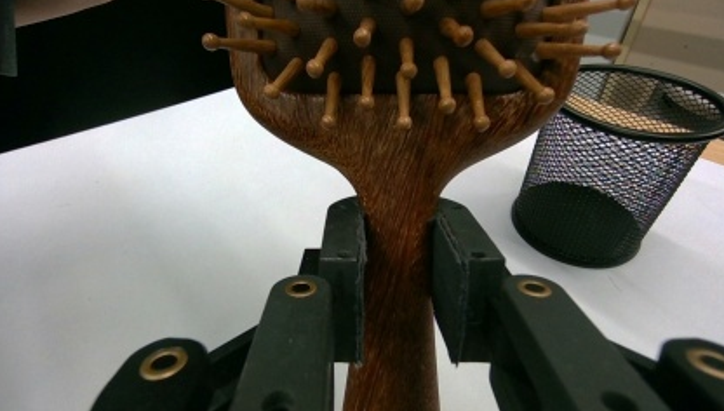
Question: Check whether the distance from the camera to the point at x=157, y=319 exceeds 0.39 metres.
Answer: no

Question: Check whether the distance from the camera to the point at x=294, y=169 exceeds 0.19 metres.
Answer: yes

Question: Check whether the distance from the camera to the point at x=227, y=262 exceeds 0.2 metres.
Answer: yes

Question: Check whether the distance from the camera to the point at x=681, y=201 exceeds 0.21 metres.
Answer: yes

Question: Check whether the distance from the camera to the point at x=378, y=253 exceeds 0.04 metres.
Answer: yes

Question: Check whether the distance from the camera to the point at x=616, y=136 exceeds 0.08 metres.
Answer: yes

